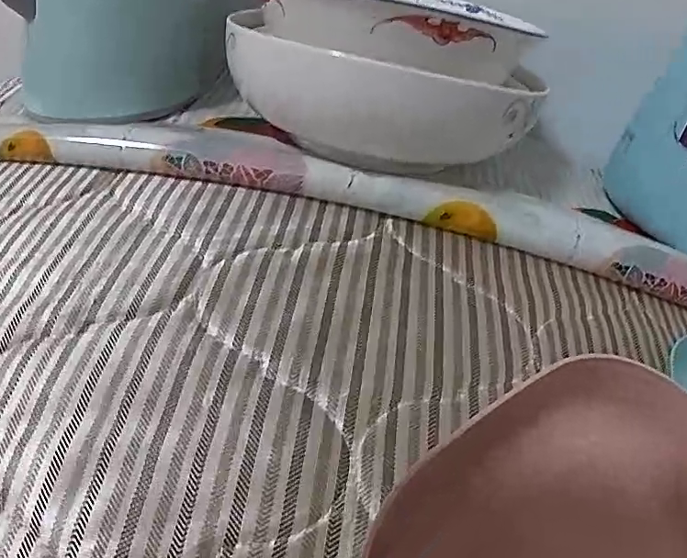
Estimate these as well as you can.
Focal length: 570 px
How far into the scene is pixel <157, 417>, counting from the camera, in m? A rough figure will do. 0.18 metres
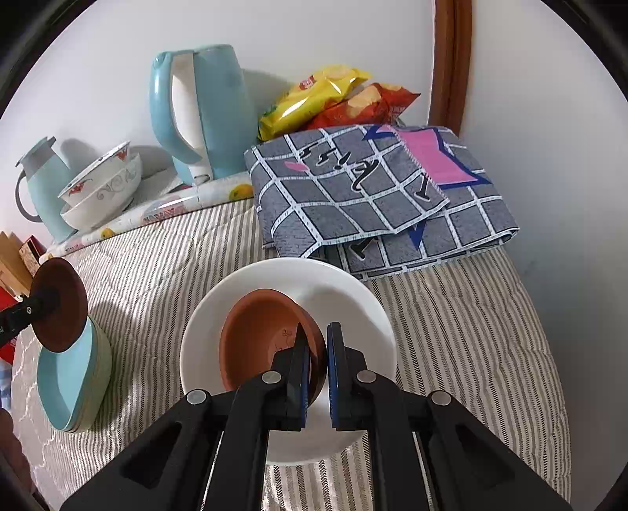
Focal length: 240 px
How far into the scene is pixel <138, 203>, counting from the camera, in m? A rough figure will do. 0.33 metres
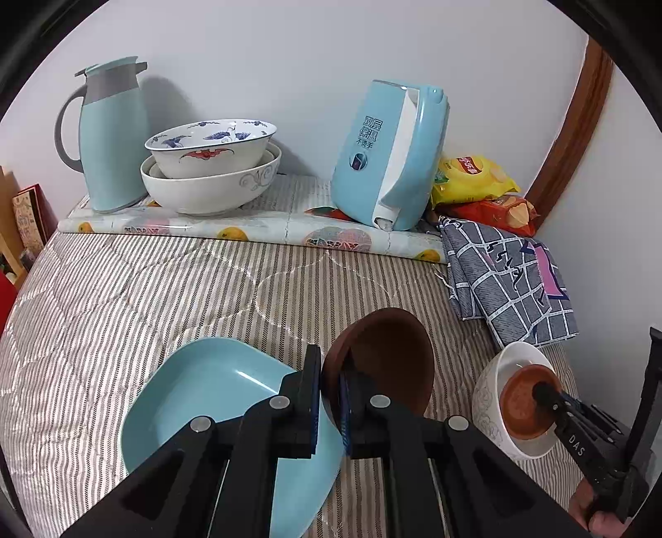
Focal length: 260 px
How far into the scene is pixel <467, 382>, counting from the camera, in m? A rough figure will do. 0.23 metres
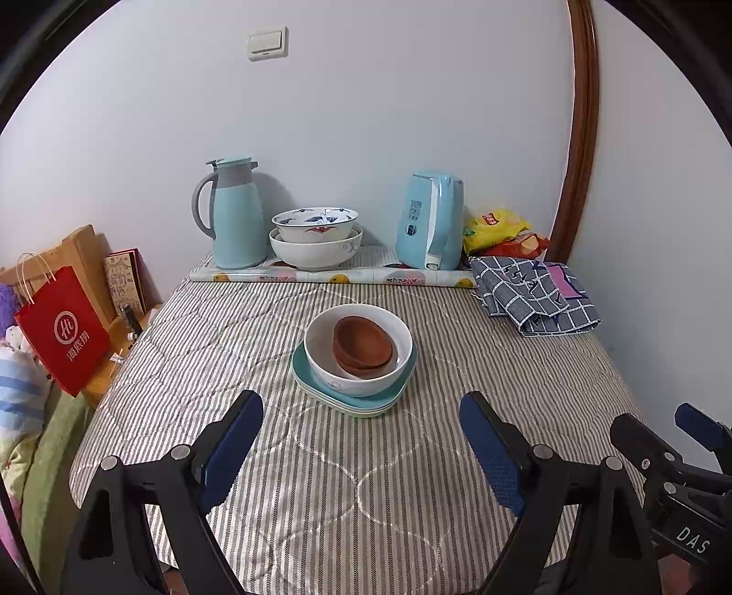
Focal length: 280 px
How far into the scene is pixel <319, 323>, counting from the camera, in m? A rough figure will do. 0.33 metres
